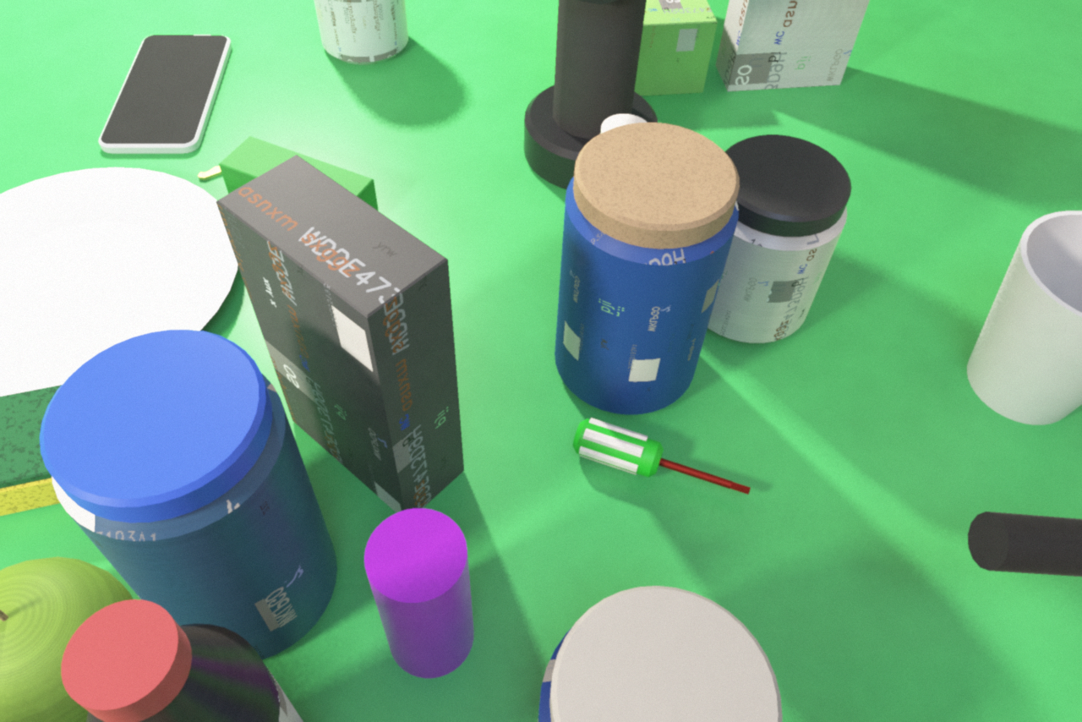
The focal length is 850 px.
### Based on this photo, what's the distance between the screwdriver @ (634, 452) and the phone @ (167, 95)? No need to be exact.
about 463 millimetres

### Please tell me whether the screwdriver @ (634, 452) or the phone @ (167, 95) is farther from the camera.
the phone

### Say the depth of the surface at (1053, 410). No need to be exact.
about 481 millimetres

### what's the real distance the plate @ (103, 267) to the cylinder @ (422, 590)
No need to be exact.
about 350 millimetres

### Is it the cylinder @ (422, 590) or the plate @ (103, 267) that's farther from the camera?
the plate

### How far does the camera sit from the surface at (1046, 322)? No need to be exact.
about 435 millimetres

